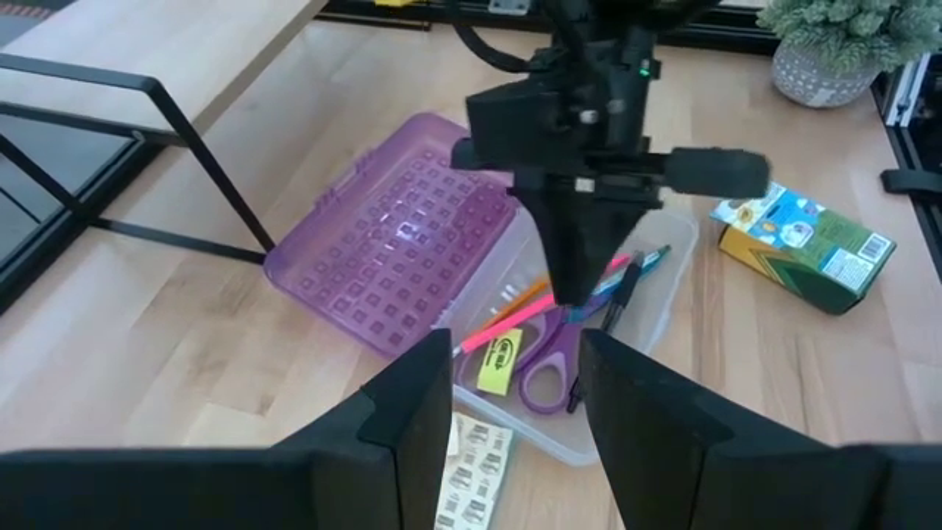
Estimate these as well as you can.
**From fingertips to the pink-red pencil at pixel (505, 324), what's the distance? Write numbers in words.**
nine inches

